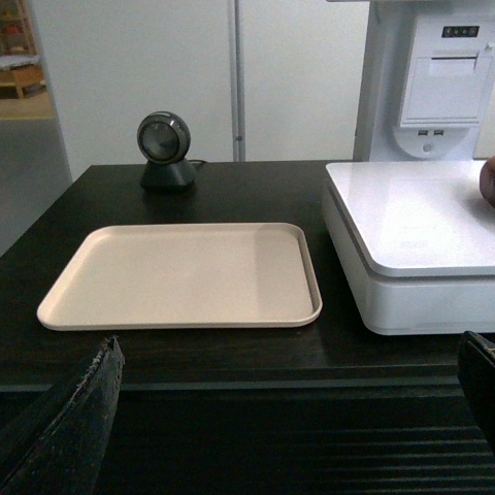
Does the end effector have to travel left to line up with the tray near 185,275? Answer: Yep.
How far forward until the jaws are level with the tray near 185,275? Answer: 35.4 cm.
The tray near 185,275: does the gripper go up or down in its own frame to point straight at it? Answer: Down.
